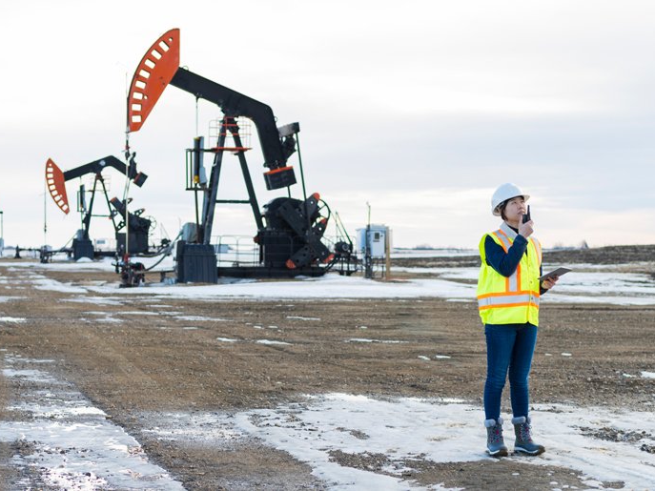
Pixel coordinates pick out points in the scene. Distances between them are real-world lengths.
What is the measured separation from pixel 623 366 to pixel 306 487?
22.5ft

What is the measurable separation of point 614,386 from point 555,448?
136 inches

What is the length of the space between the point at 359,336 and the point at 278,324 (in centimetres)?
228

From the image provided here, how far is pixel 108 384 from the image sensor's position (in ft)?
31.5

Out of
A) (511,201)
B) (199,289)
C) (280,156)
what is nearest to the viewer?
(511,201)

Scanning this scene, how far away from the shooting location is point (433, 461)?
6188 millimetres

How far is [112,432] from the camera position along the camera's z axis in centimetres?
710

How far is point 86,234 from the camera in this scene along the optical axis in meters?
64.2

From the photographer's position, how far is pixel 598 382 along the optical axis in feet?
33.1

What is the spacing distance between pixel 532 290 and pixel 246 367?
17.7 ft

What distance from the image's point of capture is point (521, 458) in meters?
6.32

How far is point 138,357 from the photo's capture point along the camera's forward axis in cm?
1191

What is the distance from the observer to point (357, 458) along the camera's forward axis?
20.7ft

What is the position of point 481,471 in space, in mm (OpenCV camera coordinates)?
(908, 1337, 5939)

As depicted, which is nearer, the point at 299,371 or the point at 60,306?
the point at 299,371

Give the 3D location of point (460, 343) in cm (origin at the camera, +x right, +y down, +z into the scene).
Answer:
(186, 138, 1407)

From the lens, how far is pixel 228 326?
1646 cm

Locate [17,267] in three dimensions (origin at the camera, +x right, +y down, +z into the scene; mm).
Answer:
(-15784, 1117, 50730)

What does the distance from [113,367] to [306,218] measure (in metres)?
21.9

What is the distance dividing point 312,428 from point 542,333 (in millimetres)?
8879

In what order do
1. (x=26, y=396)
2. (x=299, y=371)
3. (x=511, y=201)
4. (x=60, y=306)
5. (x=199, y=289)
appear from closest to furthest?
(x=511, y=201) < (x=26, y=396) < (x=299, y=371) < (x=60, y=306) < (x=199, y=289)

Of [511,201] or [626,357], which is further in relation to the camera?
[626,357]
